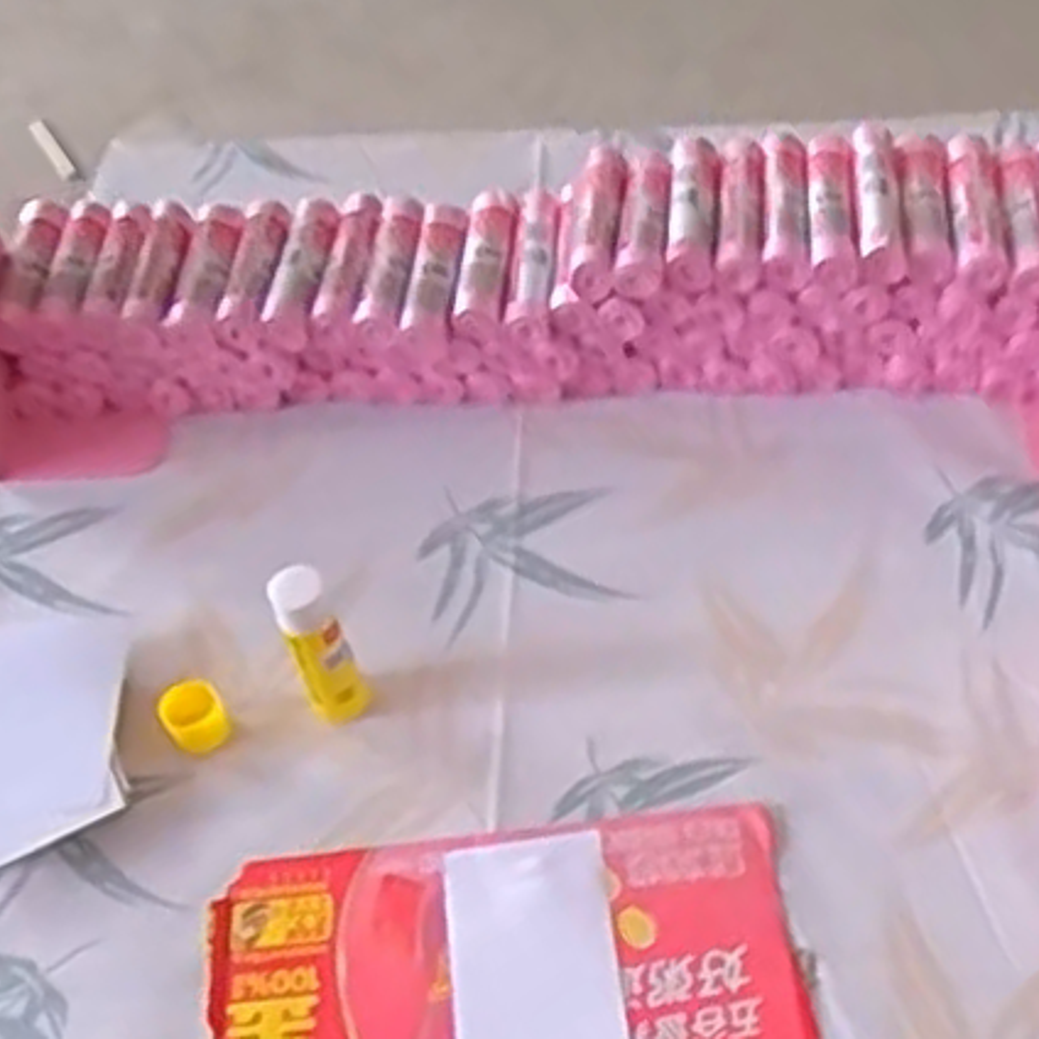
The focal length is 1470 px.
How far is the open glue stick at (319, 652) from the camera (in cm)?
76.3
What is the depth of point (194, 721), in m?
0.77
